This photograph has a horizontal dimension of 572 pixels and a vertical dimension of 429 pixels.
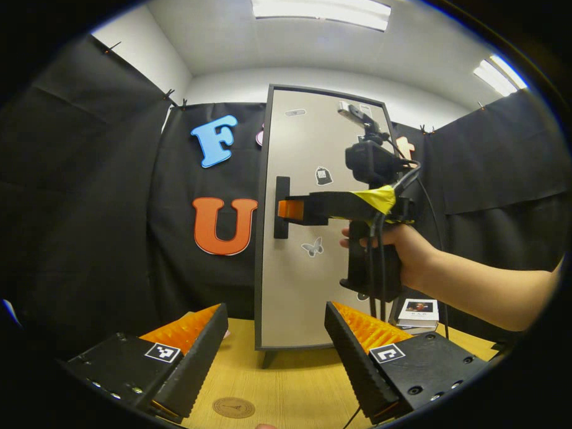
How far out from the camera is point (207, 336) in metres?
0.095

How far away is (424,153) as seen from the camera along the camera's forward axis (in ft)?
3.347

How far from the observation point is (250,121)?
102.2cm

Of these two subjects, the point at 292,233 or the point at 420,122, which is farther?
the point at 420,122

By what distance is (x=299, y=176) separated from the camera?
48.0 centimetres

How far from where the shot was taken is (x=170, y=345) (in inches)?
2.82

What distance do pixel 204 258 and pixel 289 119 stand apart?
2.525 feet

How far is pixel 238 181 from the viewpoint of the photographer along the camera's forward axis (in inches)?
37.94

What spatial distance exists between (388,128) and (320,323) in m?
0.682

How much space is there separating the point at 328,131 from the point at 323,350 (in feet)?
2.732

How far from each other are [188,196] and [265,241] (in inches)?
26.36

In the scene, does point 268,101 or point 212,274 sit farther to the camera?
point 212,274

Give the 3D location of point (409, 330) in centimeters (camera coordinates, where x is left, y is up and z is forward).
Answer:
(-46.3, -48.4, 51.1)

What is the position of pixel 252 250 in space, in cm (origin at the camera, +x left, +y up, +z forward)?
(15.3, -18.9, 88.5)

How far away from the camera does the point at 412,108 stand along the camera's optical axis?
48.11 inches

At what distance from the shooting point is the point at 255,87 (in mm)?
1288

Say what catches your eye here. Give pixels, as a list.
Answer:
- coaster (234, 406)

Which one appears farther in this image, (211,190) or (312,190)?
(211,190)
